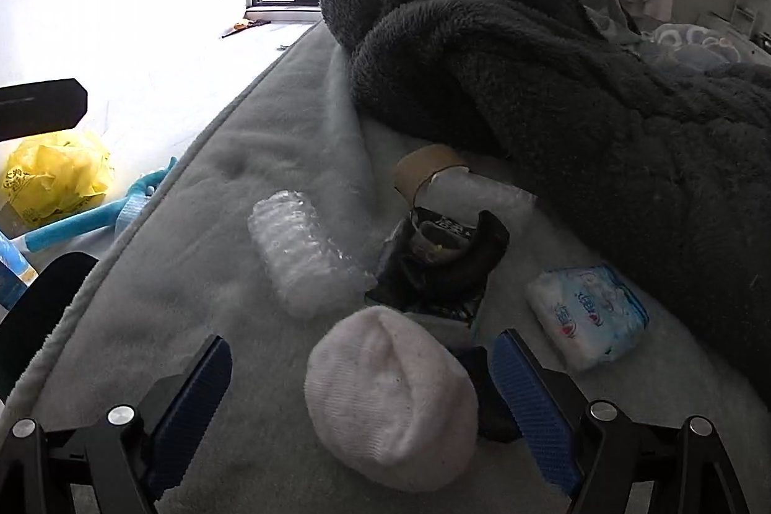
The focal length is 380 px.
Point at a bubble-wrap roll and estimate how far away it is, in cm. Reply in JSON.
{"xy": [300, 253], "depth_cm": 16.3}
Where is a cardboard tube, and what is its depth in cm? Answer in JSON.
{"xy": [424, 169], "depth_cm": 20.7}
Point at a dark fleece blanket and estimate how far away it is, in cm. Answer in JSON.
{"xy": [578, 86], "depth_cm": 20.8}
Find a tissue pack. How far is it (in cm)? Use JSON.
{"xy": [588, 316], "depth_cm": 16.0}
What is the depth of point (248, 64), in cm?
147.0
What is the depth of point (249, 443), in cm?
12.4
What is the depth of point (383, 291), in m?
0.174
